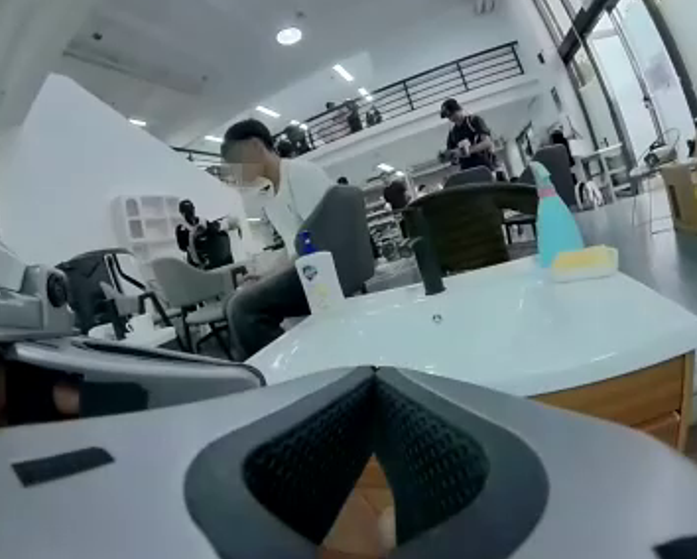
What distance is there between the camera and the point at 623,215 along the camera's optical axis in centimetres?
230.1

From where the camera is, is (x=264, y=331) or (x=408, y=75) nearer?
(x=264, y=331)

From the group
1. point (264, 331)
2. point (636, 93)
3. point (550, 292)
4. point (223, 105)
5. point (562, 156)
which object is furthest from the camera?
point (223, 105)

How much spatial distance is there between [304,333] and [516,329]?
0.407 meters

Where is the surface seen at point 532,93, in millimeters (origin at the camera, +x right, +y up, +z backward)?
(3521, 3492, -4282)

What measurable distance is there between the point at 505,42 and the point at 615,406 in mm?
6930

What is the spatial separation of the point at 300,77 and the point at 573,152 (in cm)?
572.7

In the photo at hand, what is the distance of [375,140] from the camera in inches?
221.01

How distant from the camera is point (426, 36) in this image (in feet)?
15.249

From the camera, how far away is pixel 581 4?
6.847 feet

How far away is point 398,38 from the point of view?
15.666ft

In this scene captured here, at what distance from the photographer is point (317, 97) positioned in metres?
5.667

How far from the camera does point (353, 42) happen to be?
16.425ft

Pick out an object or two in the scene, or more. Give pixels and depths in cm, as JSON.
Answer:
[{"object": "sink", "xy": [487, 313], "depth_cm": 41.5}, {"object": "cabinet", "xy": [633, 400], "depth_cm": 20.2}]

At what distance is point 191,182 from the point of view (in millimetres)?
4357

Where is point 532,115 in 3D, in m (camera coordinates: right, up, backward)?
(3.778, 3.296, -4.748)

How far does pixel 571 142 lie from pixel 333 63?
500.6 cm

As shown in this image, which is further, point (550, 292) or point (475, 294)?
point (475, 294)
